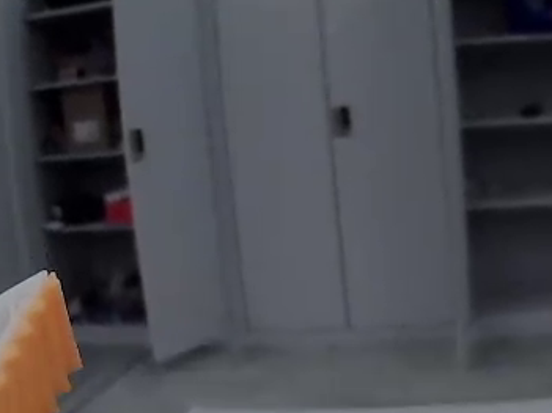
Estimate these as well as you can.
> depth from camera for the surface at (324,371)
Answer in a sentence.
From the viewpoint of this photo, the surface at (324,371) is 337.5 centimeters away.
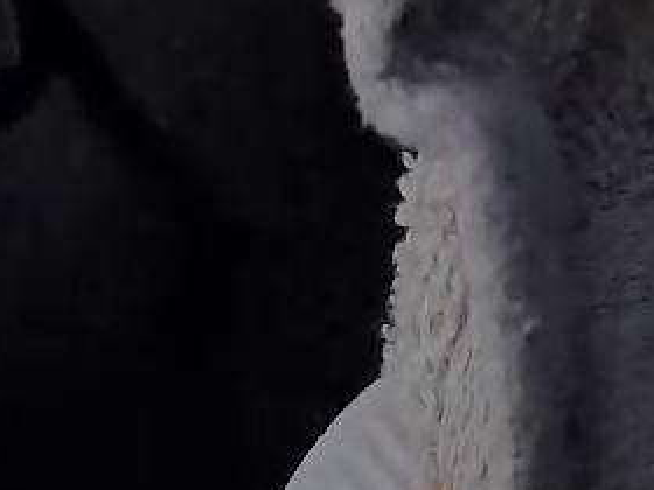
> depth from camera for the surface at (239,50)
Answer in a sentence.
From the viewpoint of this photo, the surface at (239,50) is 34.2 centimeters away.
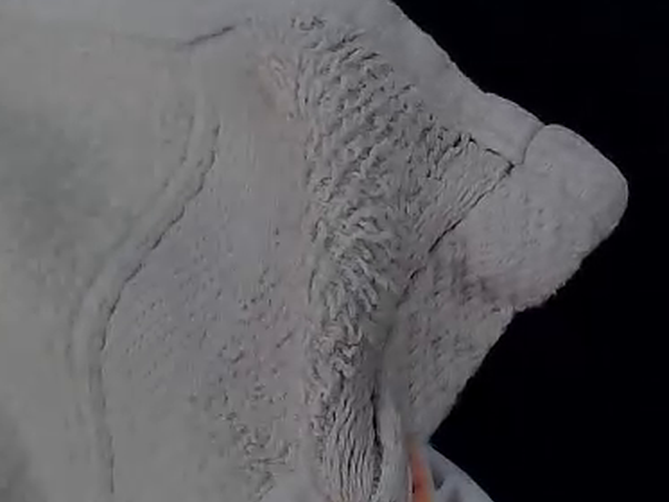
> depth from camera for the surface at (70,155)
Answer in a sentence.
From the viewpoint of this photo, the surface at (70,155) is 17.8 centimeters away.
